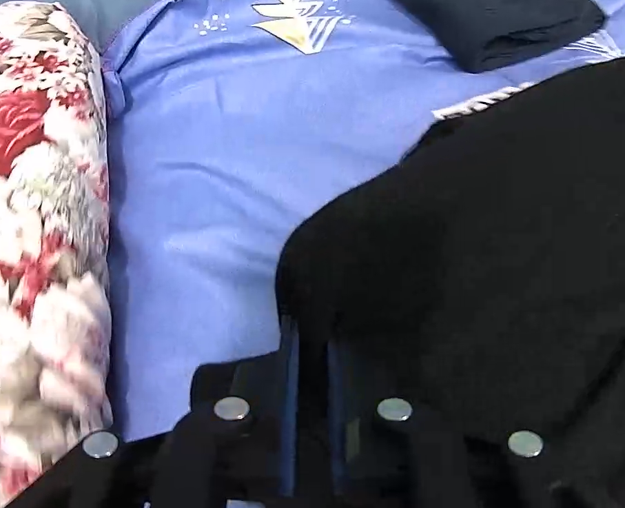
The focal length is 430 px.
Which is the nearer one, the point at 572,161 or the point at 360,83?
the point at 572,161

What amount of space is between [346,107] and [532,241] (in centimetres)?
20.5

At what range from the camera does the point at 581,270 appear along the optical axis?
17.5 cm

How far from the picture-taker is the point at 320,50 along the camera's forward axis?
0.363 meters

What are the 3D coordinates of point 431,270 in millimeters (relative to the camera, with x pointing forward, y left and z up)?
(183, -53, -8)

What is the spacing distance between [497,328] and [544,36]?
31.5 cm

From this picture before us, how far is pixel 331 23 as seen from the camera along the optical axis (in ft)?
1.241

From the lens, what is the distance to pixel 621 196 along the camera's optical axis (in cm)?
17.3

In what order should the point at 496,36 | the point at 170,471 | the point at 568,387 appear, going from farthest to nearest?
the point at 496,36, the point at 568,387, the point at 170,471

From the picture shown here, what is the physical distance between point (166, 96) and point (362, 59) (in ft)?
0.621

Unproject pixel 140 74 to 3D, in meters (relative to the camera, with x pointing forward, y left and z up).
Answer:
(0.373, 0.173, 0.177)

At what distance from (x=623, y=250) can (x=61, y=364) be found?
0.301 m

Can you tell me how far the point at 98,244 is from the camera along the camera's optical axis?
0.274 meters

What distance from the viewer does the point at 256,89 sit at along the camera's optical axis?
1.158 ft

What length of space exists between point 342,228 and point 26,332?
178 millimetres

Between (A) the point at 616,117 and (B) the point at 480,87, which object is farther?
(B) the point at 480,87

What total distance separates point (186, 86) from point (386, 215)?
27.6 cm

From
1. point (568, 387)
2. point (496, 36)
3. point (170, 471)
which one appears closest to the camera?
point (170, 471)

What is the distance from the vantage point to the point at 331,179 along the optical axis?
307mm

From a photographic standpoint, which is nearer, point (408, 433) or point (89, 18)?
point (408, 433)

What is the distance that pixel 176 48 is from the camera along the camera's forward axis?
36.7cm

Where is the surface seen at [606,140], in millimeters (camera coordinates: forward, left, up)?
(174, -151, 55)

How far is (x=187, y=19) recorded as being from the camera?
364 mm
